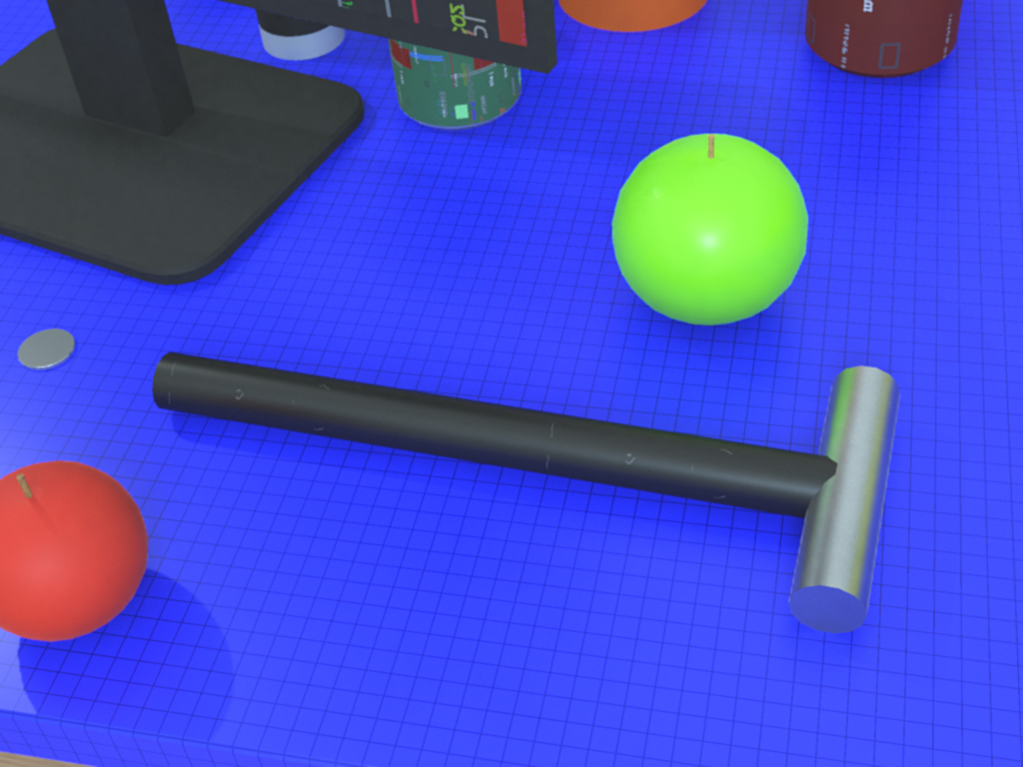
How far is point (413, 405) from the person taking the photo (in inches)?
22.39

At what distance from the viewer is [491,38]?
582 mm

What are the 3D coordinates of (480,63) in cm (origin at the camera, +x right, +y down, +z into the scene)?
(-1.6, -16.0, 71.7)

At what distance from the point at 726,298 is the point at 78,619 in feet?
0.92

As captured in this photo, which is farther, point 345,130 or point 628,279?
point 345,130

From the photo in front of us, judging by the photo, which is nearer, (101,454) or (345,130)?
(101,454)

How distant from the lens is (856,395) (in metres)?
0.55

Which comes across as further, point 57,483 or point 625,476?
point 625,476

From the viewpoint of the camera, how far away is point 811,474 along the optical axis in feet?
1.73

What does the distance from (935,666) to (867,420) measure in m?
0.10

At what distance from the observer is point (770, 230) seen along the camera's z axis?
57.6 cm

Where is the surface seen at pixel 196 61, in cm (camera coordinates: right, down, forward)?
(-17.5, -17.9, 79.6)

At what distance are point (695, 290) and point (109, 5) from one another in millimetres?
327

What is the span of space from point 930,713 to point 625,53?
428mm

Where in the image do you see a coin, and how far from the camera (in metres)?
(46, 349), 0.646 metres

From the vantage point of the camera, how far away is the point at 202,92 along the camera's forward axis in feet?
2.54

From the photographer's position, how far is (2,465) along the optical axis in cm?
59.9

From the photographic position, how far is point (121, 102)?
743mm
